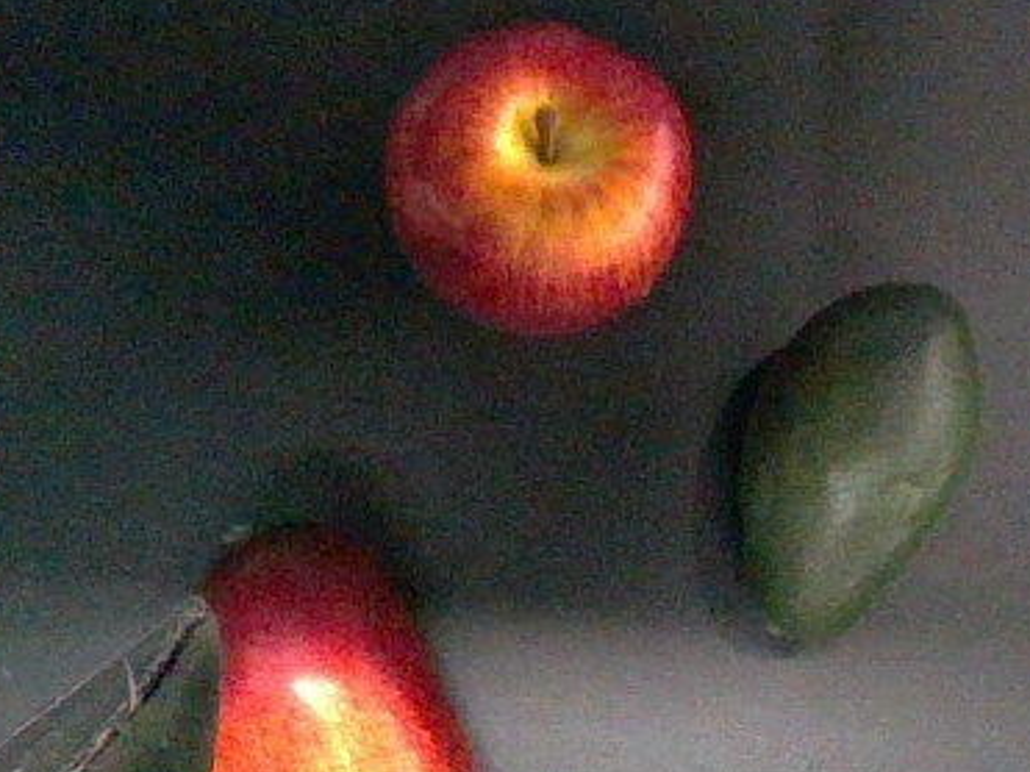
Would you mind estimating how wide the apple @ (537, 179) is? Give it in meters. 0.082 meters wide.
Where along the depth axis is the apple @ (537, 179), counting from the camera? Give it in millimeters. I'd estimate 278 millimeters.
